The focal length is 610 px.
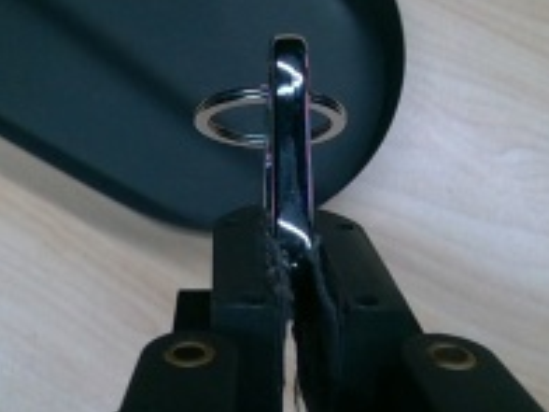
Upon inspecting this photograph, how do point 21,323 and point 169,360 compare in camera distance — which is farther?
point 21,323

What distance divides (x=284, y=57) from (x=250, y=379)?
1.85 inches

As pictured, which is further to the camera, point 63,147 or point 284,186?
point 63,147

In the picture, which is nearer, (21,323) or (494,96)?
(21,323)

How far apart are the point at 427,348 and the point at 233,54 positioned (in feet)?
0.756

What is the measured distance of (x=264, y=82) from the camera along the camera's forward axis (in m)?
0.285

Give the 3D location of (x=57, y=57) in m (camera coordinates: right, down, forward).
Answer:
(-0.101, -0.069, 0.279)

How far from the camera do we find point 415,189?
0.286 metres

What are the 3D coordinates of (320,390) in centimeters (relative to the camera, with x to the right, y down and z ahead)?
(0.6, 2.5, 8.1)

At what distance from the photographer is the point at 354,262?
0.091m

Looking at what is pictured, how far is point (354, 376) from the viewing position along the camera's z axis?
78mm

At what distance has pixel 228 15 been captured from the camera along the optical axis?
11.33 inches

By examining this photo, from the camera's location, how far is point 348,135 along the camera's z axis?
0.285 m

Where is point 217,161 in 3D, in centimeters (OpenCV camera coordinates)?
(-2.7, -2.0, 27.9)

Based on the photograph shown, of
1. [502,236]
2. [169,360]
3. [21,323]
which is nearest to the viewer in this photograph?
[169,360]

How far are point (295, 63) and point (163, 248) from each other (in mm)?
192

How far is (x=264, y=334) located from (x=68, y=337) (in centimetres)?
21.0

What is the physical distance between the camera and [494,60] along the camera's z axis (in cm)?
29.8

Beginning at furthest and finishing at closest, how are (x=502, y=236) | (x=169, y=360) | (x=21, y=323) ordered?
(x=502, y=236), (x=21, y=323), (x=169, y=360)

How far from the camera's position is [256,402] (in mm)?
78

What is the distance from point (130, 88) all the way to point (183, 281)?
92 mm

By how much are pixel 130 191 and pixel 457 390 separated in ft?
0.738

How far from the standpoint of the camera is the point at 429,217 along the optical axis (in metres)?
0.285
